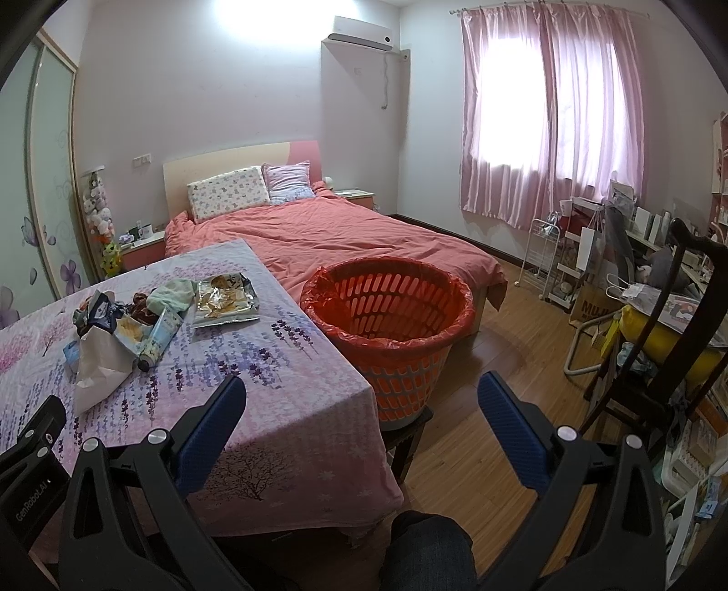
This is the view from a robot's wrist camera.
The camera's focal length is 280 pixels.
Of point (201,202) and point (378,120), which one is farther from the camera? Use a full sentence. In this photo, of point (378,120) and point (201,202), the more distant one is point (378,120).
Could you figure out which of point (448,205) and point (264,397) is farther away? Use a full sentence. Comparing point (448,205) with point (264,397), the object at greater depth is point (448,205).
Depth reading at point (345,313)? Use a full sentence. The camera is separated from point (345,313) by 54 cm.
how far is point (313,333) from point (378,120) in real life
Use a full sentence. The straight-line distance between point (378,120) and point (313,333) is 319 cm.
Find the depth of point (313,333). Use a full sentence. The depth of point (313,333) is 34 cm.
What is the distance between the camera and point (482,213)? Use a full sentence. The depth of point (482,213) is 247 cm.
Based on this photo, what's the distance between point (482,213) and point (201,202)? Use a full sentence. Measured point to point, point (482,213) and point (201,202) are 250 cm apart.
